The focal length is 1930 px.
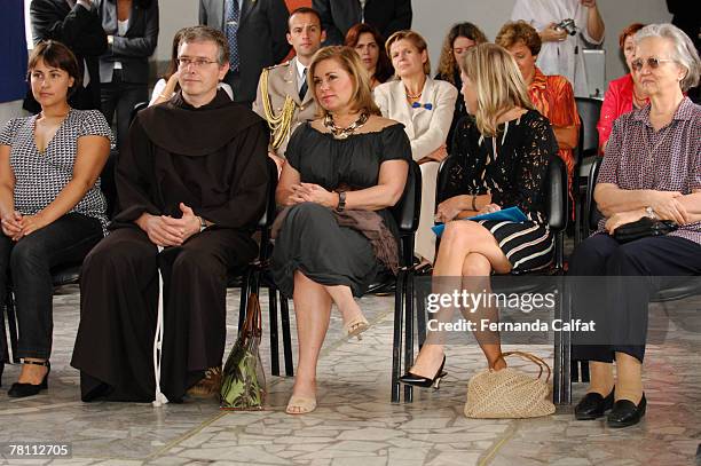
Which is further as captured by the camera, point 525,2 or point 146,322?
point 525,2

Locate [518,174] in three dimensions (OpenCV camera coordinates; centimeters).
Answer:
(62, -21, 710)

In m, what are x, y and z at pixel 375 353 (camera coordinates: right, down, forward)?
(0.10, 0.50, 8.11)

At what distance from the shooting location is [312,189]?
7038 millimetres

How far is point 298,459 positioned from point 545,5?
6654 millimetres

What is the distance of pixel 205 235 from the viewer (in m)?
7.18

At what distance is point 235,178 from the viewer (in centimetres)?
745

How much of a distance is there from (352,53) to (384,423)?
1580 millimetres

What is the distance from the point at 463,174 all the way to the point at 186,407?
1.40 m

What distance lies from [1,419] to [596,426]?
201 centimetres

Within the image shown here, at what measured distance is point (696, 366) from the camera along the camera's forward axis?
754 cm

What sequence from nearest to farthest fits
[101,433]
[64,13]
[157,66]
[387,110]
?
[101,433] → [387,110] → [64,13] → [157,66]

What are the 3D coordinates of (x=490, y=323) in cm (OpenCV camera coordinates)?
(50, 32, 687)

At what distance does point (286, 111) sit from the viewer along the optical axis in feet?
31.6

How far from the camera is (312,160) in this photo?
7314 mm

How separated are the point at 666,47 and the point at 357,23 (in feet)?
16.6

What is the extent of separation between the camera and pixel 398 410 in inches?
264

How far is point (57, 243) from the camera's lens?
24.5 ft

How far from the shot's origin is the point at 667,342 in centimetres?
828

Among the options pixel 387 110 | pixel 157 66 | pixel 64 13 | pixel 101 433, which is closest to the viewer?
pixel 101 433

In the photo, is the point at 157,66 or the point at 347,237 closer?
the point at 347,237

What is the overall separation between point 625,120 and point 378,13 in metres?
5.35

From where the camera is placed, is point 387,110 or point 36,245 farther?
point 387,110
